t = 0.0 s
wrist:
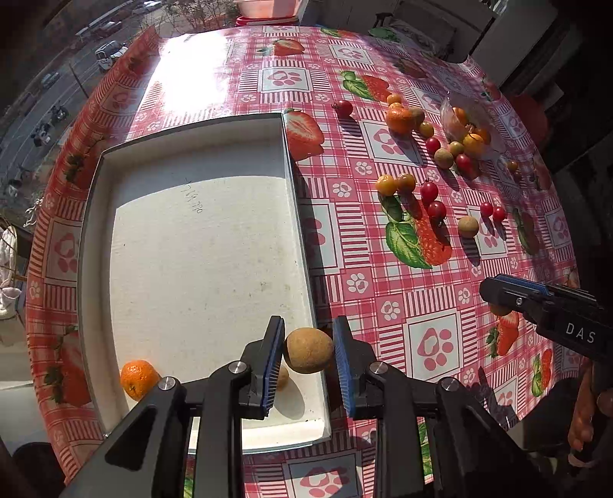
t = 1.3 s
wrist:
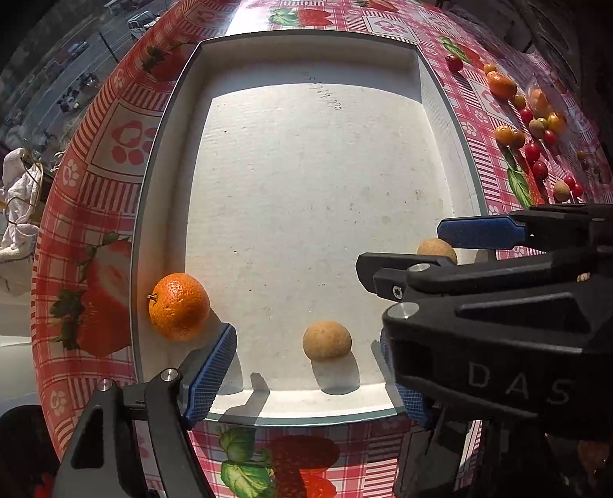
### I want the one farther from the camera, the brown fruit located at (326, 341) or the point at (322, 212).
the point at (322, 212)

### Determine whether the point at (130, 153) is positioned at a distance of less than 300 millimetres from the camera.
yes

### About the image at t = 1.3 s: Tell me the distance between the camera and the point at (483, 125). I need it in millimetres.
roughly 185 millimetres

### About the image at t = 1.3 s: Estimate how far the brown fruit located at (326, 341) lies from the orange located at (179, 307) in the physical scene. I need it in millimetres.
roughly 76 millimetres

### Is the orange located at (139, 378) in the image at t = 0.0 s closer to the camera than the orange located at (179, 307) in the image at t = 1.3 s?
no

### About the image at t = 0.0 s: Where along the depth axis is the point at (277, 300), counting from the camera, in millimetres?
roughly 193 millimetres

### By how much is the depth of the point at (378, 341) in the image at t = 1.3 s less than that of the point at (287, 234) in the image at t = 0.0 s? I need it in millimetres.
71 millimetres

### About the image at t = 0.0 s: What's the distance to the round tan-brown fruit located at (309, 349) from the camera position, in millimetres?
roughly 106 millimetres

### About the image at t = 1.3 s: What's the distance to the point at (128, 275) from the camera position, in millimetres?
roughly 137 millimetres

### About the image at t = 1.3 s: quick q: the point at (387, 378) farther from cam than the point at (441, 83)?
no

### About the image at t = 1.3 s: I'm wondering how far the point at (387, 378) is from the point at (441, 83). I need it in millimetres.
roughly 300 millimetres

